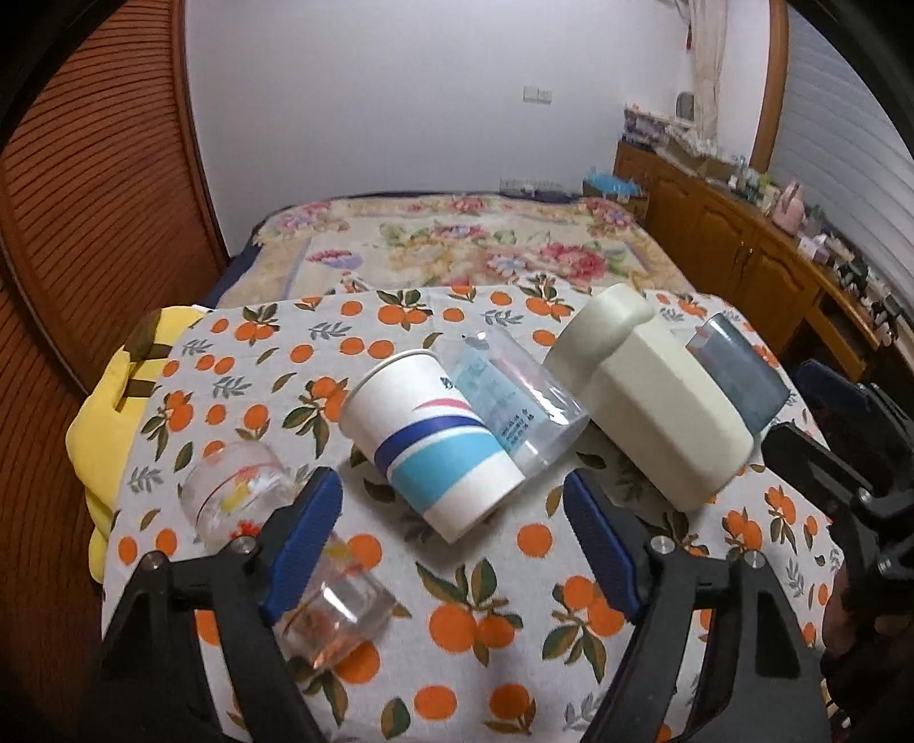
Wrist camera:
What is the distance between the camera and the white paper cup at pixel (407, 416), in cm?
15.9 cm.
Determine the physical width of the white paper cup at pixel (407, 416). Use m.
Looks like 0.053 m.
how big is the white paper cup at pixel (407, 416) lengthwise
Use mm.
Approximately 86 mm.
